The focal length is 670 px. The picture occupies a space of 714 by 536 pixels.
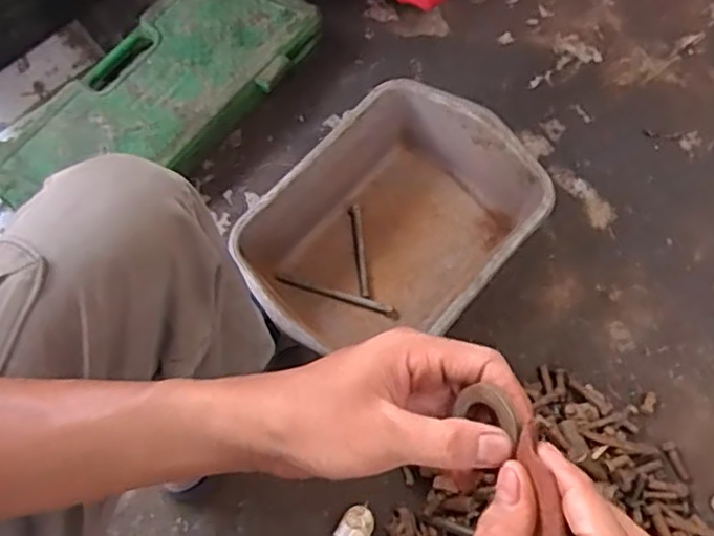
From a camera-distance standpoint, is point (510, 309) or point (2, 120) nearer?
point (510, 309)

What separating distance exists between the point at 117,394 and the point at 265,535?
0.500 m

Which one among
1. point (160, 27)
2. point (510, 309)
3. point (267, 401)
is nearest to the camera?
point (267, 401)

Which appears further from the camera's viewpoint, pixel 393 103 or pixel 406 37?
pixel 406 37

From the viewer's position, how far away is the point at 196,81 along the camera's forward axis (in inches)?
36.24

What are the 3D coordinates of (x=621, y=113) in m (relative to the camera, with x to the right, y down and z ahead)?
(0.374, -0.218, 0.950)

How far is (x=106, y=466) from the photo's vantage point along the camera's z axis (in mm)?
326

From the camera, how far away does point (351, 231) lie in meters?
0.903

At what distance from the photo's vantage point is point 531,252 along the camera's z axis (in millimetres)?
876

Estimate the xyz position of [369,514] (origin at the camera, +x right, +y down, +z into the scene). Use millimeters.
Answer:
(14, 274, 754)

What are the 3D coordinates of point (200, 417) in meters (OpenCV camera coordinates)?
(-0.073, 0.070, 0.318)

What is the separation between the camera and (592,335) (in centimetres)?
84.2

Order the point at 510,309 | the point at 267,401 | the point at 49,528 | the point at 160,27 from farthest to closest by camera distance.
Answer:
the point at 160,27 > the point at 510,309 > the point at 49,528 > the point at 267,401

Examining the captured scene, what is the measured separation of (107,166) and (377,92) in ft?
1.604

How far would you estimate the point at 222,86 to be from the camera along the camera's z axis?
0.917 metres

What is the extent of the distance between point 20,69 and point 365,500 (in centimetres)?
78.9

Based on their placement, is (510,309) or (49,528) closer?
(49,528)

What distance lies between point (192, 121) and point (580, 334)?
575mm

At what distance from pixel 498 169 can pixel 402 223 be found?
0.153 metres

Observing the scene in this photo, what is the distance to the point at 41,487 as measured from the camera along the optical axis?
1.081 ft

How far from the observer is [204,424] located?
0.317 m

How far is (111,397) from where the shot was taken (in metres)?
0.329

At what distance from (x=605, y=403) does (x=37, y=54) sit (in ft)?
3.050
